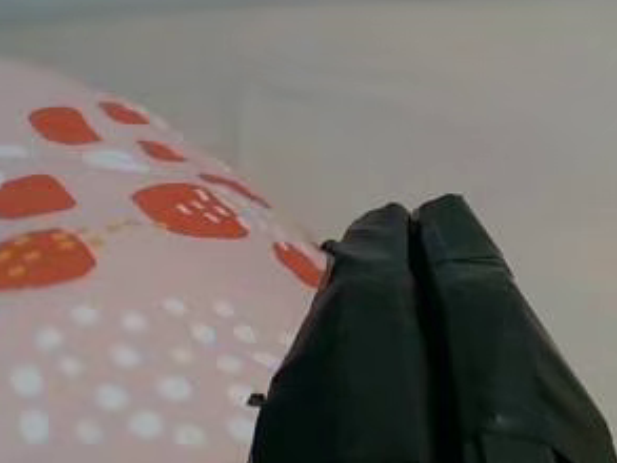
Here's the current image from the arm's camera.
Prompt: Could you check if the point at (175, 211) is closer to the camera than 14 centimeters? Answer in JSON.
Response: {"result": false}

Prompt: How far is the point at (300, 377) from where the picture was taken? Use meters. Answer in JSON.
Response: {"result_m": 0.075}

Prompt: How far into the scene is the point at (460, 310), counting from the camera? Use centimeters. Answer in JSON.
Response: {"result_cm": 7.7}

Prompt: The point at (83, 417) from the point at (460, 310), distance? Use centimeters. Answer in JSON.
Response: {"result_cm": 10.2}

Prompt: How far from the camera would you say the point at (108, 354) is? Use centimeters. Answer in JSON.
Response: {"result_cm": 17.7}

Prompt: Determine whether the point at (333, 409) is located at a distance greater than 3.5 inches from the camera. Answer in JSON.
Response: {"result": false}

